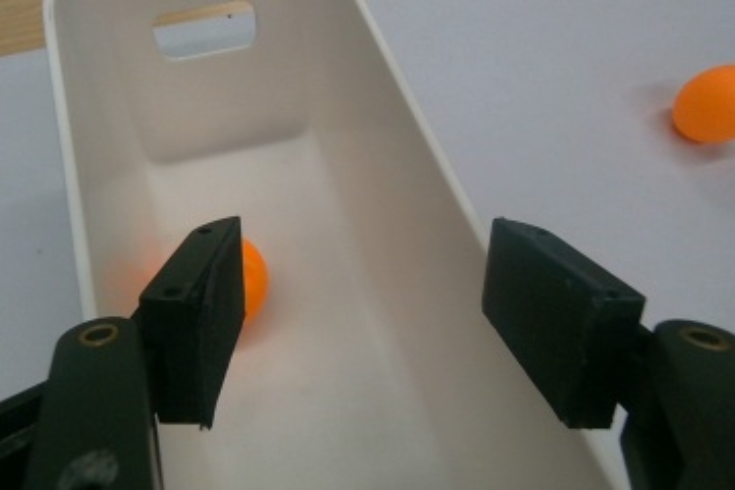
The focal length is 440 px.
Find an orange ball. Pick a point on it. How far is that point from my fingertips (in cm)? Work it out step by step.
Where the fingertips would meet: pixel (360, 253), depth ≈ 11.2 cm
Orange ball: pixel (713, 111), depth ≈ 23.0 cm
Ahead = object depth - fingertip depth = 23.0 - 11.2 = 11.8 cm
Right of the fingertips ≈ 19.5 cm
Down from the fingertips ≈ -7.2 cm
Distance = √(ahead² + right² + down²) = √(11.8² + 19.5² + (-7.2)²) = 23.9 cm
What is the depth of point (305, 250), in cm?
20.9
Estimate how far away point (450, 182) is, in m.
0.115
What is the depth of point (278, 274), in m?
0.204
